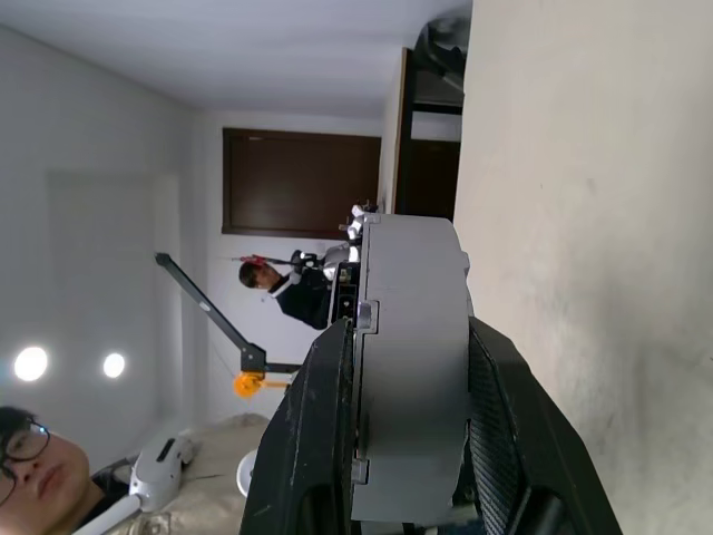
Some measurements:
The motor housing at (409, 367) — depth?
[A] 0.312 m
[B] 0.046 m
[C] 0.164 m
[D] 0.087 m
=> D
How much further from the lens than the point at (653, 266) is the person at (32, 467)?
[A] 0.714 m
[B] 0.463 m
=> B
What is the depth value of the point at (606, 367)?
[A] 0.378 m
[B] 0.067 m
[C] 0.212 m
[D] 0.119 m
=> C
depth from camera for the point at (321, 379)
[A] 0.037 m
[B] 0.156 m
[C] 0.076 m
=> C
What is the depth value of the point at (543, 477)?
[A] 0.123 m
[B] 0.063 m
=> B
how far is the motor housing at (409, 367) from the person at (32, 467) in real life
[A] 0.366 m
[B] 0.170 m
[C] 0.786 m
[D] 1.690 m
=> C
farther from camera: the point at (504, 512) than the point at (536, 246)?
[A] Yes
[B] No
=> B
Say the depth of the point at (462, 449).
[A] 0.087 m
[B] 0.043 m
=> A
